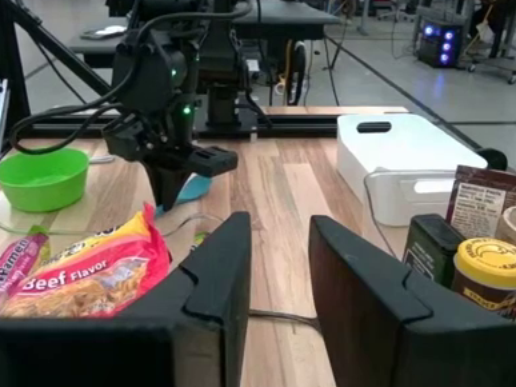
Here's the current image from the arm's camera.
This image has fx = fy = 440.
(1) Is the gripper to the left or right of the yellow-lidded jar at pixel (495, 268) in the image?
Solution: left
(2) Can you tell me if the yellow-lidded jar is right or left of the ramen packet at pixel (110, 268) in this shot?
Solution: right
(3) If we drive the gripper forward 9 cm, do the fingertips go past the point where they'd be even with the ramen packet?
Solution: no
